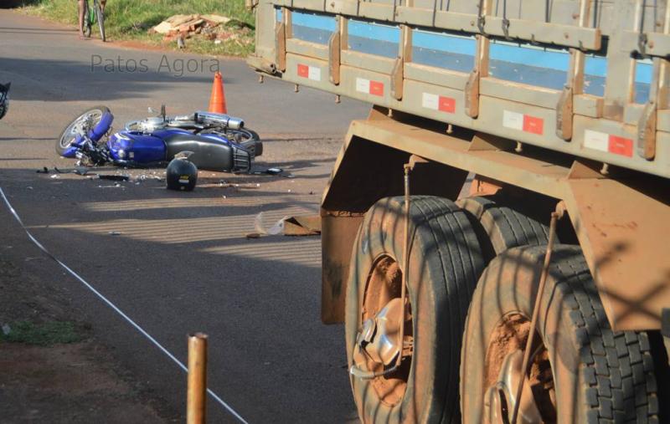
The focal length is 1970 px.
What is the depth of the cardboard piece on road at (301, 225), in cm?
1286.1
